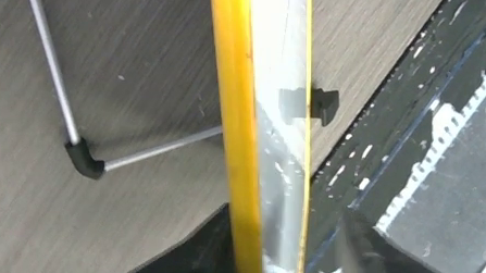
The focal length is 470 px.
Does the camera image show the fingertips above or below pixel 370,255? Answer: above
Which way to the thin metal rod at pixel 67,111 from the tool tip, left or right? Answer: left
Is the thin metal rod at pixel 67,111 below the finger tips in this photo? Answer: no
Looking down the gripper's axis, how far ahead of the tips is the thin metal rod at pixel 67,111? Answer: approx. 9.5 centimeters
